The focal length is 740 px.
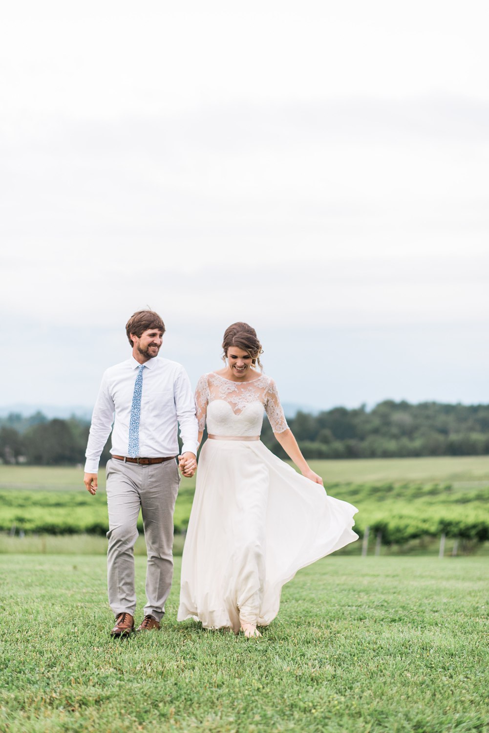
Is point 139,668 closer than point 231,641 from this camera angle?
Yes

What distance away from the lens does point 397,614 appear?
7.38 metres

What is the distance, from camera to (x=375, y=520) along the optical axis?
36.2m

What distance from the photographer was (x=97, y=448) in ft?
22.2

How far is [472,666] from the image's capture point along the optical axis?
5.18 metres

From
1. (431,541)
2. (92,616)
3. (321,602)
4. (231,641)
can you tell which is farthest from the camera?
(431,541)

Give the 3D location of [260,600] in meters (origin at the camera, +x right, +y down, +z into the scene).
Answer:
(0.13, 2.02, 6.36)

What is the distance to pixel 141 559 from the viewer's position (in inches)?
746

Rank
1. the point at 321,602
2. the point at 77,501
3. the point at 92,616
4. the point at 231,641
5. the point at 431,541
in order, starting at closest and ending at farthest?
the point at 231,641 < the point at 92,616 < the point at 321,602 < the point at 431,541 < the point at 77,501

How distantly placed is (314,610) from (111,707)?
3850 mm

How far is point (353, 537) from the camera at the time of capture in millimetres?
7137

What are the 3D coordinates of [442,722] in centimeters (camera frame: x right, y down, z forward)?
(110, 197, 409)

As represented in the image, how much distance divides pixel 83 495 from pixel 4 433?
50.2ft

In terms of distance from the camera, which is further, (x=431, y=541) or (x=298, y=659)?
(x=431, y=541)

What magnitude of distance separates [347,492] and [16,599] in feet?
191

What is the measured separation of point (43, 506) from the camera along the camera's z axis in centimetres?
5619

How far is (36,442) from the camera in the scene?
219ft

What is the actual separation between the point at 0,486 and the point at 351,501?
29301 mm

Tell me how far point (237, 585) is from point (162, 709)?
7.20 feet

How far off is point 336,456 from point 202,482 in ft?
230

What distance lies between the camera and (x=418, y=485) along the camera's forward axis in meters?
66.1

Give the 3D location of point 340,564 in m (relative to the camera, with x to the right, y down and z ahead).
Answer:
(2.39, 4.95, 18.42)

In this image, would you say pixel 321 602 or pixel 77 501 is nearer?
pixel 321 602
